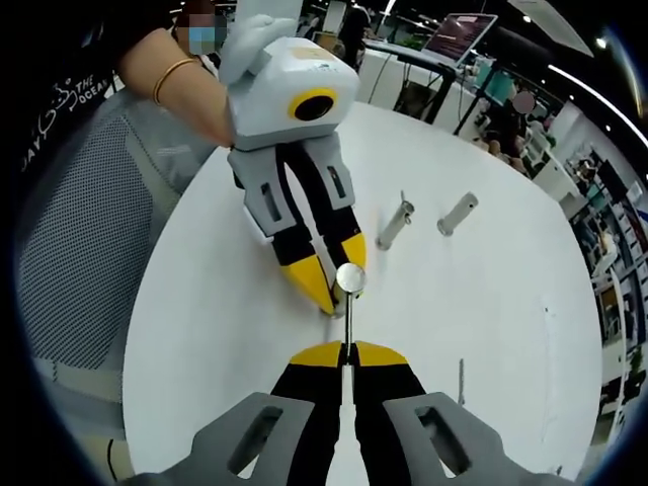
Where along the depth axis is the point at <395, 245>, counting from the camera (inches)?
About 9.2 inches.
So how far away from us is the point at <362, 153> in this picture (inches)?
12.3 inches from the camera.
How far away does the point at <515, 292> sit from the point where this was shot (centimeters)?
About 23.7 centimeters.
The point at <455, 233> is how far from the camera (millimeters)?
The camera is 265 millimeters from the point at <455, 233>.
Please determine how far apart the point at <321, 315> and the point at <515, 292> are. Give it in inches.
It comes to 11.4 inches.
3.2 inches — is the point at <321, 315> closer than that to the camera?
No.
